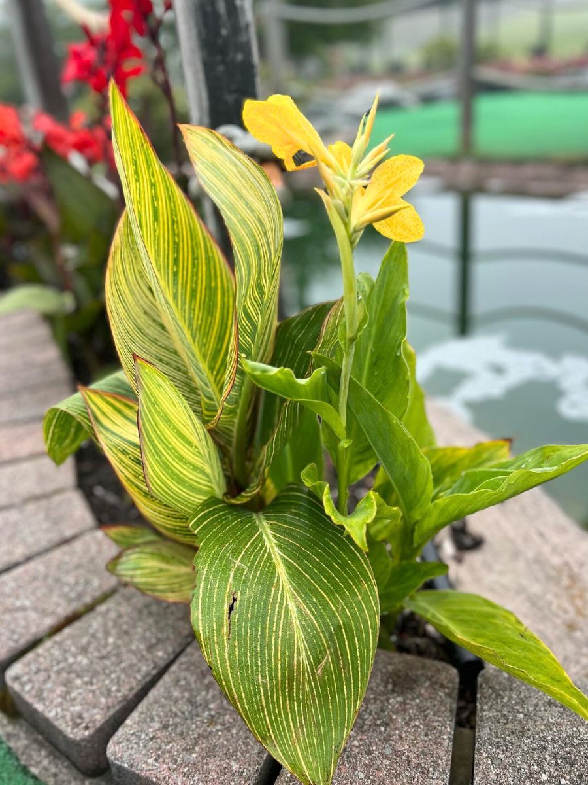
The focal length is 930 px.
Okay, and how long is the leaf with brown edge at <172, 275>? No need to be exact.
37 cm
wondering how long the yellow striped leaf at <250, 263> is
No need to be exact.
32 cm
What depth does the camera see the yellow striped leaf at <250, 263> at? No need to be exact.
87 cm
Tell me how far into the scene the yellow-green striped foliage at <129, 459> sits, measured from the camera. No need to be exact.
91 cm
Check whether the width of the leaf with brown edge at <172, 275> is under 6 cm. Reply YES or NO.
NO
